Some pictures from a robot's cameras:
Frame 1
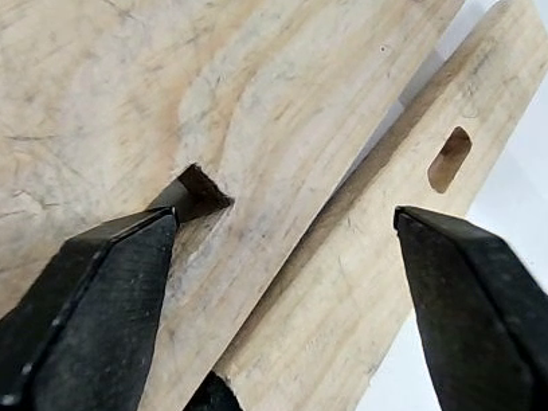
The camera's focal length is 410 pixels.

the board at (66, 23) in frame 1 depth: 10 cm
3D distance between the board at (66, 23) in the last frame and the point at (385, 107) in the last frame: 10 cm
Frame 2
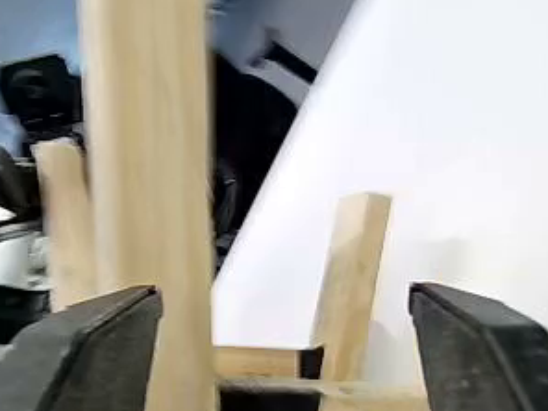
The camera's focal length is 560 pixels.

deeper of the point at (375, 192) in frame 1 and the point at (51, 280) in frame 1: the point at (375, 192) in frame 1
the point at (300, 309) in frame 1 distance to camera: 11 cm
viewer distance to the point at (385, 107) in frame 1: 14 cm
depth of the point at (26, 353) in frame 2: 7 cm
